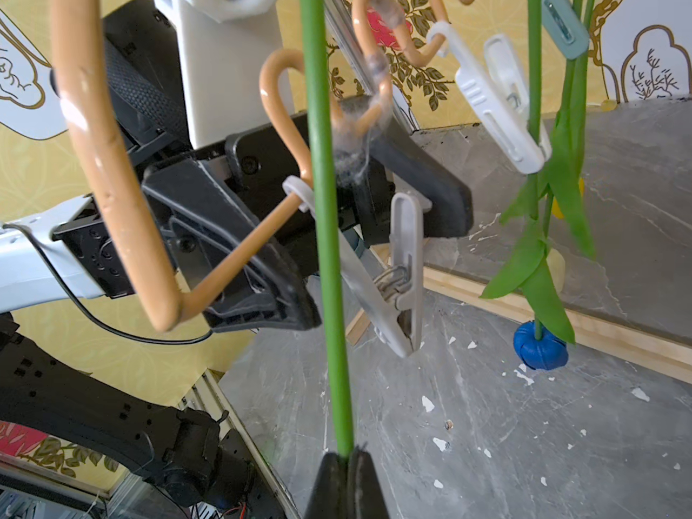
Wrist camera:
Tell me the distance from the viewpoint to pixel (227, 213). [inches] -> Roughly 4.9in
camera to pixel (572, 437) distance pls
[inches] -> Roughly 13.4in
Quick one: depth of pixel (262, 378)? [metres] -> Roughly 0.651m
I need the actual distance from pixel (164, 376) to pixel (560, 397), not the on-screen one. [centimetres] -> Roughly 70.7cm
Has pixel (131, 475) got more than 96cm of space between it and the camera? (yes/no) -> No
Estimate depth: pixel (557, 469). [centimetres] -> Roughly 33.1cm
